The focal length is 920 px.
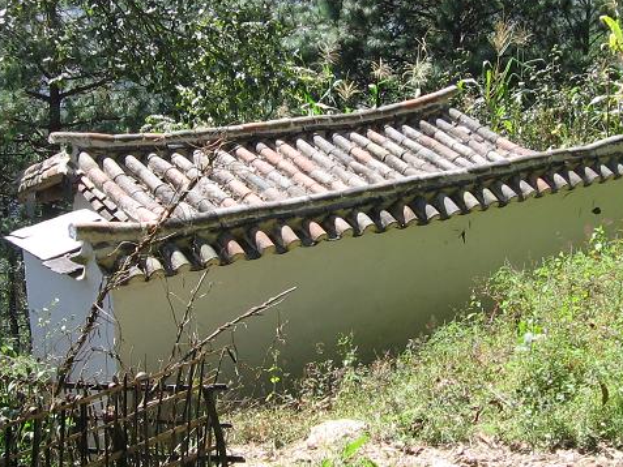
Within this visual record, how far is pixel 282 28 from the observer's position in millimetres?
12359

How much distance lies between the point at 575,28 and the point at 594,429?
17.4 metres

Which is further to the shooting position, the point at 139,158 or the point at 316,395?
the point at 139,158

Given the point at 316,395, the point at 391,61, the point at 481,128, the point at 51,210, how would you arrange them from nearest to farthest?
the point at 316,395 → the point at 481,128 → the point at 51,210 → the point at 391,61

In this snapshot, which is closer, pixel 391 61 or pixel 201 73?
pixel 201 73

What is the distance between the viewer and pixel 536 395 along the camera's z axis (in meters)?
5.89

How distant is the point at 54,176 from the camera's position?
8227mm

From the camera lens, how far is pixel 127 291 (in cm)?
690

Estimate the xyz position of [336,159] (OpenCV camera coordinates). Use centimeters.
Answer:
(24, -71, 886)

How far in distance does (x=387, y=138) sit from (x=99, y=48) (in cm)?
622

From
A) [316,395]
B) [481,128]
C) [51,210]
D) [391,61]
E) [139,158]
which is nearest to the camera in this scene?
[316,395]

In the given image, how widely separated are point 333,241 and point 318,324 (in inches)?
28.0

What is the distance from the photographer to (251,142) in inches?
352

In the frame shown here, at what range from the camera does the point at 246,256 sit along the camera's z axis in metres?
7.16

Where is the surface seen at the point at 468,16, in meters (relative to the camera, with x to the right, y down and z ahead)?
(3.51, -4.87, 20.43)

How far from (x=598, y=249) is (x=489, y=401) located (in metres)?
2.98

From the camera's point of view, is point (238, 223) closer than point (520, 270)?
Yes

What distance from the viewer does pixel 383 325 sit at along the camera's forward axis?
26.9 feet

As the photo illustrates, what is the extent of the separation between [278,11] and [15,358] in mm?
15974

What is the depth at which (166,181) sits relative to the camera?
7.96 meters

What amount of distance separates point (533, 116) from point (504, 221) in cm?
373

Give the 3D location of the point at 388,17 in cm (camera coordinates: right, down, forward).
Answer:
(176, -493, 2079)

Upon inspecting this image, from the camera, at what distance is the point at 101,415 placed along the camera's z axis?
13.2ft
